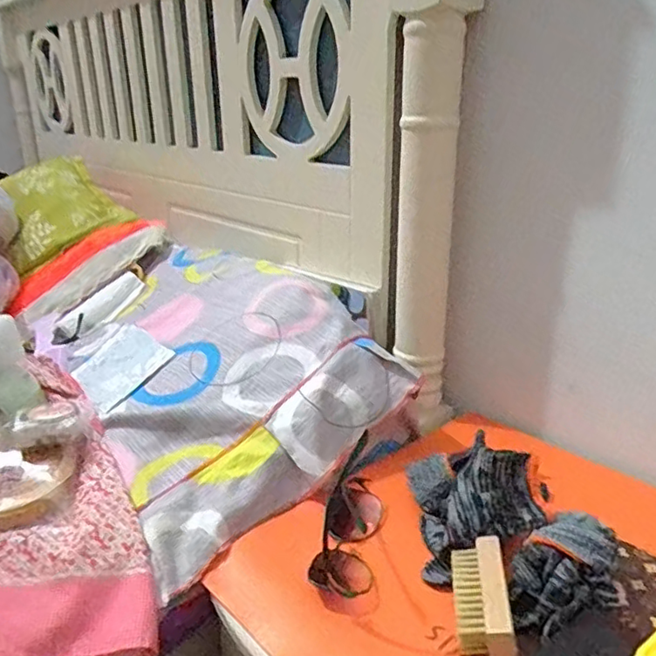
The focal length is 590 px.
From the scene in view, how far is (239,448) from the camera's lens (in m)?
0.593

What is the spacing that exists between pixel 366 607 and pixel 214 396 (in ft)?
0.945

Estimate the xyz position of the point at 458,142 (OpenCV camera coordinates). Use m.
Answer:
(0.145, -0.206, 0.655)

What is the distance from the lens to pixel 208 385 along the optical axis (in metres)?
0.674

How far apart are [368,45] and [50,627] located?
0.658 m

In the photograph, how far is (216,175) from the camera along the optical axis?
3.445 feet

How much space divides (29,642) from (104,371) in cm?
36.0

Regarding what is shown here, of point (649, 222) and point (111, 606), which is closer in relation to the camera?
point (111, 606)

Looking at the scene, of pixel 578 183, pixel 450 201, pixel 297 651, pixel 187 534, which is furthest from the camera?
pixel 450 201

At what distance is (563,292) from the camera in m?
0.641

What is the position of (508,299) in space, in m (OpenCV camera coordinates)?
(0.209, -0.033, 0.685)

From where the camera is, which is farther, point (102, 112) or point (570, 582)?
point (102, 112)

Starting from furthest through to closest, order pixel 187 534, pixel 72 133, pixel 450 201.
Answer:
pixel 72 133
pixel 450 201
pixel 187 534

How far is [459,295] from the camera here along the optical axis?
0.721 m

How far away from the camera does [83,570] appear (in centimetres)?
48.7

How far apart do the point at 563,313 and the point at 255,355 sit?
34.7 centimetres

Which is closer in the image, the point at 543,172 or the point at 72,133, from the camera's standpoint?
the point at 543,172

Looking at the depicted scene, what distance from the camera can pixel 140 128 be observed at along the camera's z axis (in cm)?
125.7

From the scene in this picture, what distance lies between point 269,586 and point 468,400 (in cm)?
35.5

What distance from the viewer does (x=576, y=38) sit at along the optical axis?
0.565 metres

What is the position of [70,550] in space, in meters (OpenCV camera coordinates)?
(-0.216, 0.187, 0.495)

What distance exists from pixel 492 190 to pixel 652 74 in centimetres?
18.6

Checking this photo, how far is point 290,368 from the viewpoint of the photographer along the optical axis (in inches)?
26.23
